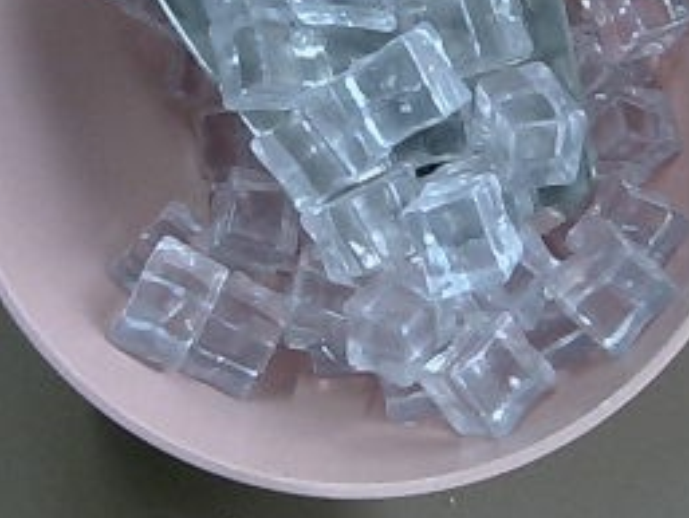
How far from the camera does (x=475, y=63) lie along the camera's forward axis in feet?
0.983

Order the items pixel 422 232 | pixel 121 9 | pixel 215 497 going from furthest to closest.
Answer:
pixel 215 497, pixel 121 9, pixel 422 232

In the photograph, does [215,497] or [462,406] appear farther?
[215,497]

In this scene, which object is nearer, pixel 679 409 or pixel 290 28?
pixel 290 28

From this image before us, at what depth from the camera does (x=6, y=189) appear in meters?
0.318

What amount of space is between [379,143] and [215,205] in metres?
0.068

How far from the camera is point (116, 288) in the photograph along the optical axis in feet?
1.128

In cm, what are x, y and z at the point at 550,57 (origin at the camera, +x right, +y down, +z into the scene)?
(5.0, -4.9, 29.8)

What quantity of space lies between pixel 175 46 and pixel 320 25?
0.076m

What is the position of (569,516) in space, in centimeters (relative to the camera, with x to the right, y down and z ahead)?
(6.9, 7.9, 38.0)

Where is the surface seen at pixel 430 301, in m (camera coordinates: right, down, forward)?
(0.021, 0.010, 0.299)

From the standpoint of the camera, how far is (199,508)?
0.396 metres

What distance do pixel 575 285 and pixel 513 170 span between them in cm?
3.4

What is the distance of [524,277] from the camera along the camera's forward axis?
11.94 inches

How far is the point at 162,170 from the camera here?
374 millimetres

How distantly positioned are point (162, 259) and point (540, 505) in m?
0.142

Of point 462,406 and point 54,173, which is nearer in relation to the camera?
point 462,406

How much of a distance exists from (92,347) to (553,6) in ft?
0.463

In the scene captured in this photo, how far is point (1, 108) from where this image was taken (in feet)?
1.057

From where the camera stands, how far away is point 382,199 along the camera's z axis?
0.988 ft

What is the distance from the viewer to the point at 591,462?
1.243 feet

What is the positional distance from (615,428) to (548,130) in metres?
0.124

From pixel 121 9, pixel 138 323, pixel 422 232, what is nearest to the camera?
pixel 422 232
